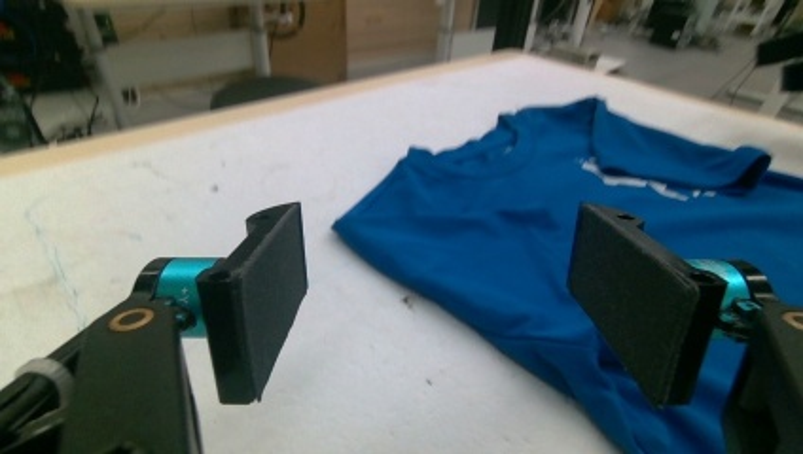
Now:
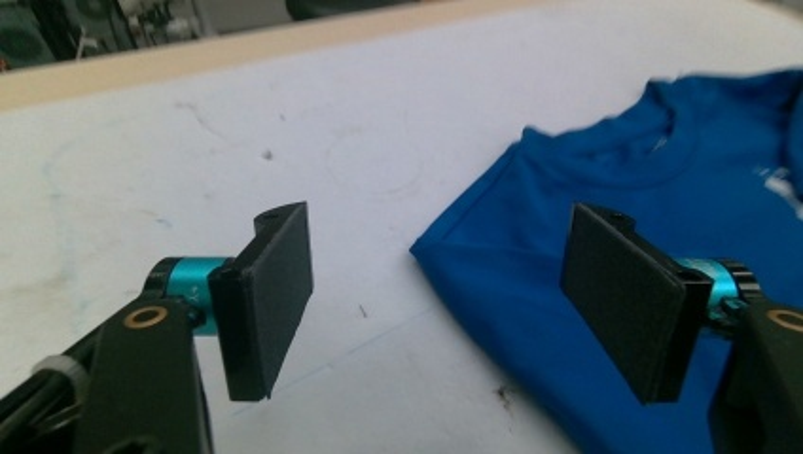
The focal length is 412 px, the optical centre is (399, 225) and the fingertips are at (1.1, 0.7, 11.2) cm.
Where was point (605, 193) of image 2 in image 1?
[471, 182]
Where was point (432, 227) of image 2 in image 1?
[347, 214]
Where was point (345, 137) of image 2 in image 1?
[275, 171]
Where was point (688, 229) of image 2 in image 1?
[531, 196]
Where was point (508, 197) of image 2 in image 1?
[400, 190]
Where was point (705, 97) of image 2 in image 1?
[537, 120]
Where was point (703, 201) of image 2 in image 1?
[540, 180]
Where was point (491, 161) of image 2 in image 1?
[386, 173]
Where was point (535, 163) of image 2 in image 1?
[417, 168]
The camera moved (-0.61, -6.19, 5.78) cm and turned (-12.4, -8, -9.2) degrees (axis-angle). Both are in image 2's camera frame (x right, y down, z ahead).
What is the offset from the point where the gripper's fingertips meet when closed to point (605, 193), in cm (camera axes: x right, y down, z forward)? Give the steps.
In image 1: (471, 182)
Lens distortion: small
Without the rotation = (471, 182) rotated by (12.4, 8, 9.2) degrees = (551, 103)
Disparity in y = 103 - 193 = -90 px
Pixels from centre = 103 - 225 = -122 px
Depth = (focal length × move down - pixels from centre × move ahead) / disparity = (412 × (-6.19) - (-122) × 5.78) / (-90) = (-2550.28 - (-705.16)) / (-90) = -1845.12 / (-90) = 20.5 cm
Right of the camera = (x - centre x) × depth / focal length = (605 - 399) × 20.5 / 412 = 10.2 cm
Down from the camera = (y - centre y) × depth / focal length = (193 - 225) × 20.5 / 412 = -1.6 cm
From the fingertips = (right, down, depth) - fingertips = (10.2, -1.6, 20.5) - (1.1, 0.7, 11.2) = (9.1, -2.3, 9.3) cm
Between the fingers? no
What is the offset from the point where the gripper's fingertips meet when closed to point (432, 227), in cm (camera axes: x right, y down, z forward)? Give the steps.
In image 1: (347, 214)
Lens distortion: small
Without the rotation = (347, 214) rotated by (12.4, 8, 9.2) degrees = (414, 120)
Disparity in y = 120 - 227 = -107 px
Pixels from centre = 120 - 225 = -105 px
Depth = (focal length × move down - pixels from centre × move ahead) / disparity = (412 × (-6.19) - (-105) × 5.78) / (-107) = (-2550.28 - (-606.9)) / (-107) = -1943.38 / (-107) = 18.2 cm
Right of the camera = (x - centre x) × depth / focal length = (432 - 399) × 18.2 / 412 = 1.5 cm
Down from the camera = (y - centre y) × depth / focal length = (227 - 225) × 18.2 / 412 = 0.1 cm
From the fingertips = (right, down, depth) - fingertips = (1.5, 0.1, 18.2) - (1.1, 0.7, 11.2) = (0.4, -0.6, 7.0) cm
Between the fingers? no
